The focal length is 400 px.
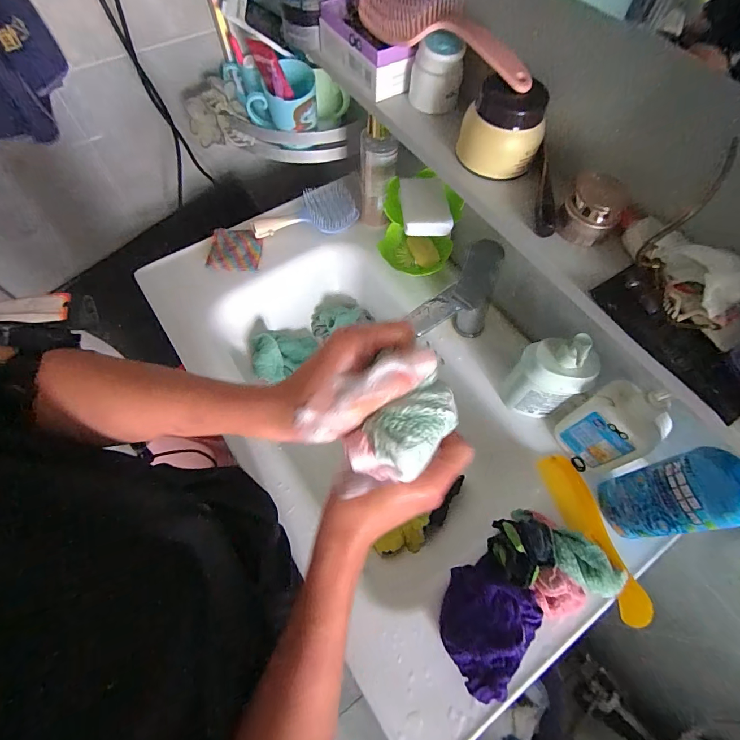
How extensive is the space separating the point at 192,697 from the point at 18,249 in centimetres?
78.6

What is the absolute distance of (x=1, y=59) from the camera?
49.4 centimetres

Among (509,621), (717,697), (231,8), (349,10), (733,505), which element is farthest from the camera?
(717,697)

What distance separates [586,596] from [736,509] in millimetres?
197

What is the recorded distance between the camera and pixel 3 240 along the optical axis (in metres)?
0.68

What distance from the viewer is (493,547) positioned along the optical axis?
0.47m

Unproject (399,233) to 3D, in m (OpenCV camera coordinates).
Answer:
(0.047, -0.219, 0.637)

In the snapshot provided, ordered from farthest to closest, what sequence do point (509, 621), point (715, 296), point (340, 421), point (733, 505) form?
1. point (509, 621)
2. point (733, 505)
3. point (715, 296)
4. point (340, 421)

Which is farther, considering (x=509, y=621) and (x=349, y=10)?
(x=349, y=10)

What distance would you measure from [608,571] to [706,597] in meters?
0.28

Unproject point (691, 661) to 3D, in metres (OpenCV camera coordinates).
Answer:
(0.564, 0.510, 0.695)

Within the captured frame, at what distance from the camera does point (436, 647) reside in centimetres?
45.2

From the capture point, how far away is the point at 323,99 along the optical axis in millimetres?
659

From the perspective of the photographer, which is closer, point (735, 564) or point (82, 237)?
point (735, 564)

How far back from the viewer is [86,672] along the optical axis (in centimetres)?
27.8

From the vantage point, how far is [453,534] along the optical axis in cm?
54.9

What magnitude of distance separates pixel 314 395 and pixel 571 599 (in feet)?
1.32

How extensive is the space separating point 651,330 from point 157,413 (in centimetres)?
39.9

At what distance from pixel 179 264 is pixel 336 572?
59.2 cm

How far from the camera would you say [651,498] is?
1.427ft

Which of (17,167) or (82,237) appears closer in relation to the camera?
(17,167)

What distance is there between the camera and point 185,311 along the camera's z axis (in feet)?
2.21

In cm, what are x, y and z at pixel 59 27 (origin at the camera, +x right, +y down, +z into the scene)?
(-41.7, -45.9, 53.1)
